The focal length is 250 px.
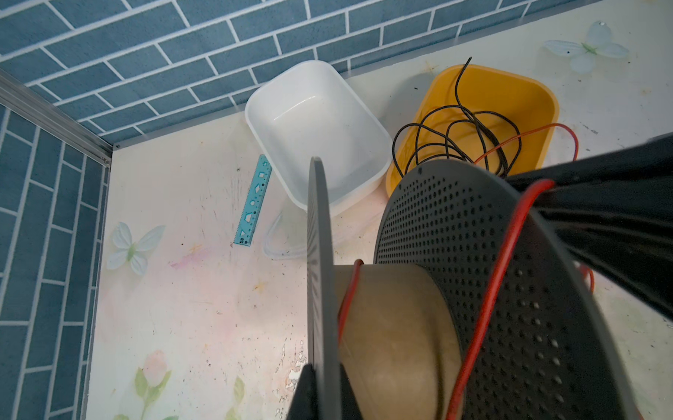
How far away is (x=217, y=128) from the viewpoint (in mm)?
496

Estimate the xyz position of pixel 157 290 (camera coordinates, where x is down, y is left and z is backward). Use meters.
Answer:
(0.125, 0.297, -0.388)

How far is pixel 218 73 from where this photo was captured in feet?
1.560

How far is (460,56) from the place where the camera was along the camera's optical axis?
19.31 inches

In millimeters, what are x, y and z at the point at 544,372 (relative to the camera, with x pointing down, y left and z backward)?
(42, -57, -69)

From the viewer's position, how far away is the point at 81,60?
39.9cm

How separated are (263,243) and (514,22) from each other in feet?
1.983

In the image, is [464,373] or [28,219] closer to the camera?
[464,373]

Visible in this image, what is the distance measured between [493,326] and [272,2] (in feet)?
1.590

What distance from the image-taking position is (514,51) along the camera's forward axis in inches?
18.94

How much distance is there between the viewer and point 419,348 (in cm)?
10.0

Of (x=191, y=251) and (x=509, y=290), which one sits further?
(x=191, y=251)

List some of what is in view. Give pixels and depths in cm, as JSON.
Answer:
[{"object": "cardboard core", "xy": [391, 333], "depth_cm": 10.1}, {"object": "teal ruler", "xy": [253, 202], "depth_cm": 42.8}]

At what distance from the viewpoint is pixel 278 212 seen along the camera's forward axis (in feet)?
1.364

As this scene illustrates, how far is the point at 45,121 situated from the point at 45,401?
0.439 meters

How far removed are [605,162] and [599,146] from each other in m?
0.455

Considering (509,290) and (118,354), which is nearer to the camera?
(509,290)

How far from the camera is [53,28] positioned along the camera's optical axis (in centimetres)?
35.7
